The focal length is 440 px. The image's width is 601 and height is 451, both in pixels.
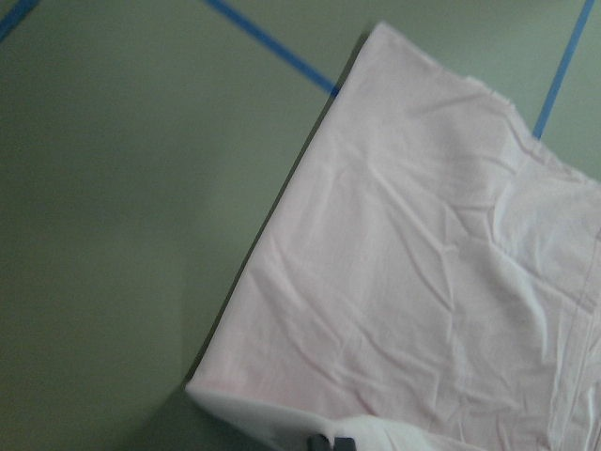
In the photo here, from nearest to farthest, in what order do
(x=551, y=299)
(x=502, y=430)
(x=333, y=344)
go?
(x=333, y=344) < (x=502, y=430) < (x=551, y=299)

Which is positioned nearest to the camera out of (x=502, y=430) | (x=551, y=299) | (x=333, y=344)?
(x=333, y=344)

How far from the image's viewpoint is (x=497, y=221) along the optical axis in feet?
1.266

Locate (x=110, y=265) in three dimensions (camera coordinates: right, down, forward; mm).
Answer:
(-127, 25, 291)

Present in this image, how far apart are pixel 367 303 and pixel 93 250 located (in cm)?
20.1

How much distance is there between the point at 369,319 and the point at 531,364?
15.7 cm

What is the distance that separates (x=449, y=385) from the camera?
0.349 m

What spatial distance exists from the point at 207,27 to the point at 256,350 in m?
0.245

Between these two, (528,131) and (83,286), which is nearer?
(83,286)

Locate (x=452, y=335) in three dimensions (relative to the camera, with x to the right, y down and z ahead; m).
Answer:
(0.123, 0.088, 0.356)

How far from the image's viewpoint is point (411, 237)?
0.359 meters

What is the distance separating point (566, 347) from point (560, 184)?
150 millimetres

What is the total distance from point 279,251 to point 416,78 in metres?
0.196

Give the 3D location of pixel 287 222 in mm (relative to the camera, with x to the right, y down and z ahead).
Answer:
(-10, -4, 330)

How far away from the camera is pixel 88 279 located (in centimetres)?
28.6

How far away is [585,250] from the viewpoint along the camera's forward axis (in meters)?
0.411

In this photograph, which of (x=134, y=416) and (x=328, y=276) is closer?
(x=134, y=416)

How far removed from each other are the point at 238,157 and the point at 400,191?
0.444 feet

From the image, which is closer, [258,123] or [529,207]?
[258,123]

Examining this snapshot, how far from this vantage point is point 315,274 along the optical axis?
331mm

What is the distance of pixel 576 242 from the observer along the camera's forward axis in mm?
409

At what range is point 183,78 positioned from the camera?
0.323 m

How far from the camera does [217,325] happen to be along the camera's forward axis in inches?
12.00
